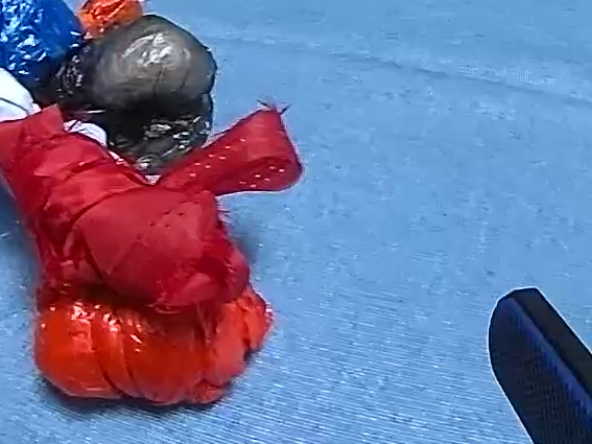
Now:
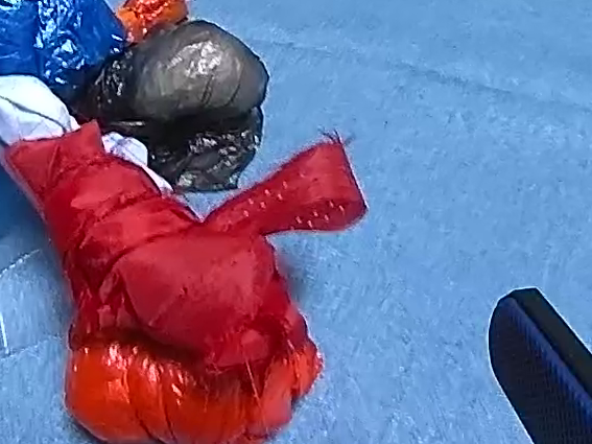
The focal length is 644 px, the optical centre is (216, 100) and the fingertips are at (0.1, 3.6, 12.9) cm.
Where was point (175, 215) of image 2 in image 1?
[128, 177]
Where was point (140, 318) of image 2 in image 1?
[99, 268]
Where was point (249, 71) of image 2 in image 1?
[197, 60]
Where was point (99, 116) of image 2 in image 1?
[61, 104]
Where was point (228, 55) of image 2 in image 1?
[177, 45]
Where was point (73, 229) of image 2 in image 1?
[38, 195]
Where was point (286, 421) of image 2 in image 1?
[240, 372]
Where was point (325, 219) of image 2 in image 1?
[266, 181]
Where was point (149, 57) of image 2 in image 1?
[105, 50]
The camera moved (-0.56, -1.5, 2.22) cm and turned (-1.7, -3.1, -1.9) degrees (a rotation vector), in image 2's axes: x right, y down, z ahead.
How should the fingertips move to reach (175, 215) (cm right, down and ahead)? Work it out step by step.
In image 1: (128, 177)
Lens distortion: small
Corrected for the turn = (128, 177) rotated by (1.7, 3.1, 1.9) degrees = (161, 155)
Disparity in y = 155 - 215 = -60 px
Pixels from centre = 155 - 100 = 55 px
Depth = (focal length × move down - pixels from centre × move ahead) / disparity = (644 × (-1.5) - 55 × 2.22) / (-60) = (-966 - 122.1) / (-60) = -1088.1 / (-60) = 18.1 cm
Right of the camera = (x - centre x) × depth / focal length = (175 - 216) × 18.1 / 644 = -1.2 cm
Down from the camera = (y - centre y) × depth / focal length = (215 - 100) × 18.1 / 644 = 3.2 cm
From the fingertips = (right, down, depth) - fingertips = (-1.2, 3.2, 18.1) - (0.1, 3.6, 12.9) = (-1.3, -0.4, 5.2) cm
Would closing now pinch that exact spot? no
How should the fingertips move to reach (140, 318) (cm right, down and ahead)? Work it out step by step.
In image 1: (99, 268)
Lens distortion: small
Corrected for the turn = (99, 268) rotated by (1.7, 3.1, 1.9) degrees = (130, 243)
Disparity in y = 243 - 318 = -75 px
Pixels from centre = 243 - 100 = 143 px
Depth = (focal length × move down - pixels from centre × move ahead) / disparity = (644 × (-1.5) - 143 × 2.22) / (-75) = (-966 - 317.46) / (-75) = -1283.46 / (-75) = 17.1 cm
Right of the camera ≈ -2.1 cm
Down from the camera ≈ 6.1 cm
From the fingertips = (right, down, depth) - fingertips = (-2.1, 6.1, 17.1) - (0.1, 3.6, 12.9) = (-2.2, 2.5, 4.2) cm
Would closing now pinch that exact spot? no
